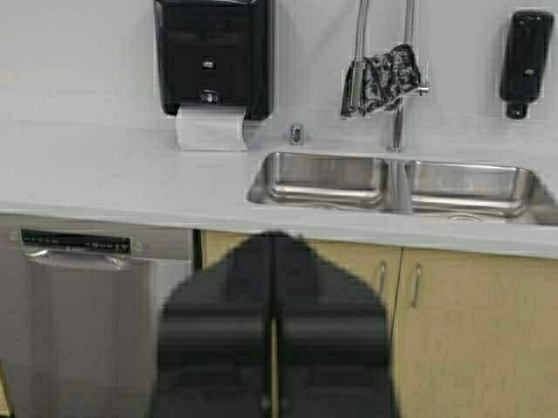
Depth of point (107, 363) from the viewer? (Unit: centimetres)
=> It's about 149 centimeters away.
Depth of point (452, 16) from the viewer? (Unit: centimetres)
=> It's about 152 centimeters away.
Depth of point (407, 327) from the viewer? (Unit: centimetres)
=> It's about 130 centimeters away.
